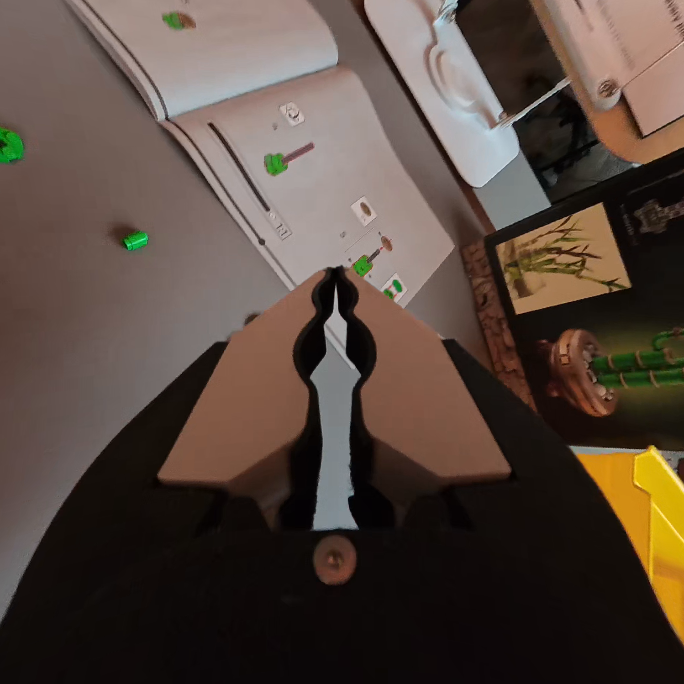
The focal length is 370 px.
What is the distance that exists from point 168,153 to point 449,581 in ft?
0.78

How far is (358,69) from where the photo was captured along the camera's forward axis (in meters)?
0.31

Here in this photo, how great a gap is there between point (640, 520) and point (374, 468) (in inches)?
10.21

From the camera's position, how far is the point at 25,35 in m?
0.17

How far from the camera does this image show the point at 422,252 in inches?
12.48

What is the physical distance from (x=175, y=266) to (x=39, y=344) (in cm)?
7.0

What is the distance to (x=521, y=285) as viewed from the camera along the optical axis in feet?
1.02

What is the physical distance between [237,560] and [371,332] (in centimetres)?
6.0

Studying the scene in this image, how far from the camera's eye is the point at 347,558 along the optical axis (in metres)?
0.06

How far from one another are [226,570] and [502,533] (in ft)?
0.13

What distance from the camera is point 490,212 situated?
0.39 meters

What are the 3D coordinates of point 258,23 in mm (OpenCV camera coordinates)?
(-60, -232, 241)

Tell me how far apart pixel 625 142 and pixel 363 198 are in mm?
208

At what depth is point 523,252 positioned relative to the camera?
30.4 cm

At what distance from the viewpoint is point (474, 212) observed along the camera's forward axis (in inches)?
14.97

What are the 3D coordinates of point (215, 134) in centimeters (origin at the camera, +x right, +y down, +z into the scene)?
(-7.9, -13.2, 21.6)

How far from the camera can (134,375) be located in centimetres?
18.2

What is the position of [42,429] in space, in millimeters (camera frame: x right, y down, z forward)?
(-127, 35, 161)
